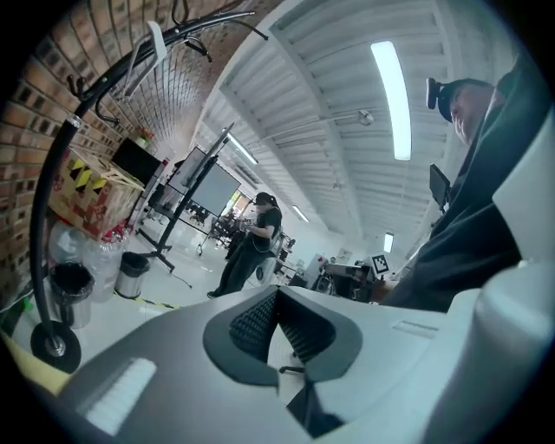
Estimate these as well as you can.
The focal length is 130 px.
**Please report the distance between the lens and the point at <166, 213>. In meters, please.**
1.18 m

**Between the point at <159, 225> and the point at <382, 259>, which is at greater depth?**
The point at <159, 225>

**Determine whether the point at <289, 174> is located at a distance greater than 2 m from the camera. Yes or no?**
Yes

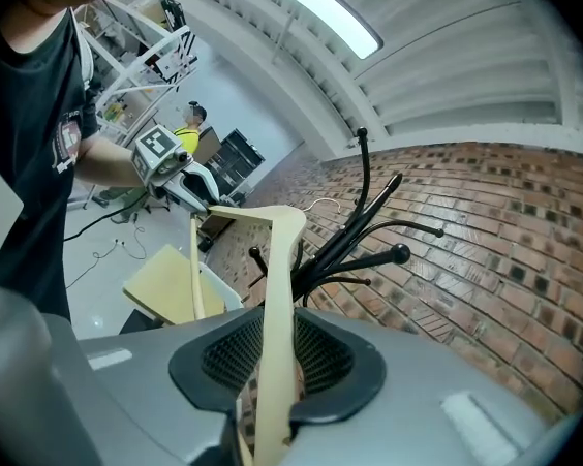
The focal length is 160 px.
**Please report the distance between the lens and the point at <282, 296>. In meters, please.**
0.12 m

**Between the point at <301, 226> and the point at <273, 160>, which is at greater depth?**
The point at <273, 160>

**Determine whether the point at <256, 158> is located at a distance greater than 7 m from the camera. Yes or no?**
No

